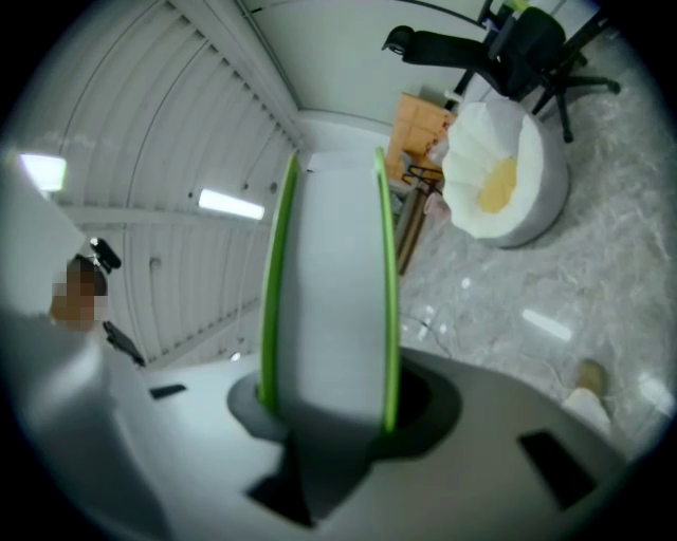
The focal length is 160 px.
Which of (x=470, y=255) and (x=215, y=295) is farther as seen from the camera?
(x=215, y=295)

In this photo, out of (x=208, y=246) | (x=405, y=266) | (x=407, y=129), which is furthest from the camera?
(x=405, y=266)

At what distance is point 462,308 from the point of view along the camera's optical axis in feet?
3.068

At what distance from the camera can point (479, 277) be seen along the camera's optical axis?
33.93 inches

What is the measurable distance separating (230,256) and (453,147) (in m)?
2.935

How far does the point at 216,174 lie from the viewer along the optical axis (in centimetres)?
144.6

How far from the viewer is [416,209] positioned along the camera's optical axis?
2.554m

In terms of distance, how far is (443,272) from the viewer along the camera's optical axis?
1.352m

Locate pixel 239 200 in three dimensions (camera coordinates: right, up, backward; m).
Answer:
(-1.206, 0.762, -1.631)

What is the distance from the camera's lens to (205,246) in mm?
1697

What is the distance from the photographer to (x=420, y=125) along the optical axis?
1.302 meters

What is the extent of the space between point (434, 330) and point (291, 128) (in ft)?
11.058

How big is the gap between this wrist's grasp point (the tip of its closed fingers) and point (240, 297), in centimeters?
314.9

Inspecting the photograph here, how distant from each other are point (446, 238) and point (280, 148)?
9.573 feet

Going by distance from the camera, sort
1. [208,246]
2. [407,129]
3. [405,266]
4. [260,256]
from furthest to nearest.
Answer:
[260,256] → [405,266] → [208,246] → [407,129]

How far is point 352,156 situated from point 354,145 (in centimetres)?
42.0

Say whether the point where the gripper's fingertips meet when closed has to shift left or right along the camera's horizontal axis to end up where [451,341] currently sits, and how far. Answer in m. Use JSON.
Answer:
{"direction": "right", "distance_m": 0.767}

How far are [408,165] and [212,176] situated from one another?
2.408m

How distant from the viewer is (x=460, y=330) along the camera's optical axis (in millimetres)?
872

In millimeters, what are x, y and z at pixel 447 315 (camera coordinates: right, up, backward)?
(822, -394, -1067)

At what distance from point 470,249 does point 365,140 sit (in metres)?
2.141

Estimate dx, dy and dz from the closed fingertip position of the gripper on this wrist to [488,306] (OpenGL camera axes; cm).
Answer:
(85.8, -19.4, -60.8)

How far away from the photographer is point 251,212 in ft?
6.296

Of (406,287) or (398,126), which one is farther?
(406,287)

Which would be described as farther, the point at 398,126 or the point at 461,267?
the point at 398,126

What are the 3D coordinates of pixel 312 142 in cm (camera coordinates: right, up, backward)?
(-54.5, 232.3, -256.6)

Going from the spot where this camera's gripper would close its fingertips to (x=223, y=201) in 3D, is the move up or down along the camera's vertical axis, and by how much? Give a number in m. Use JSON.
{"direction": "up", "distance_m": 0.726}
